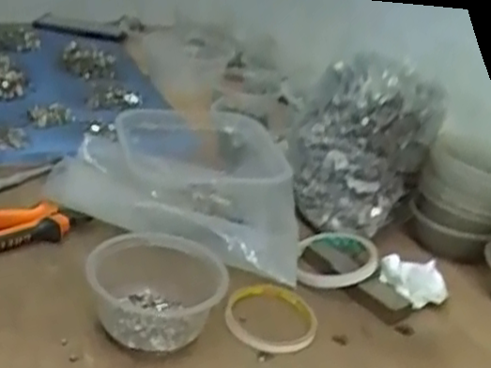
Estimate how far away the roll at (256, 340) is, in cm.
64.4
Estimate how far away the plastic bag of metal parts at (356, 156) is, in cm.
77.7
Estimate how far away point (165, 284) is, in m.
0.58
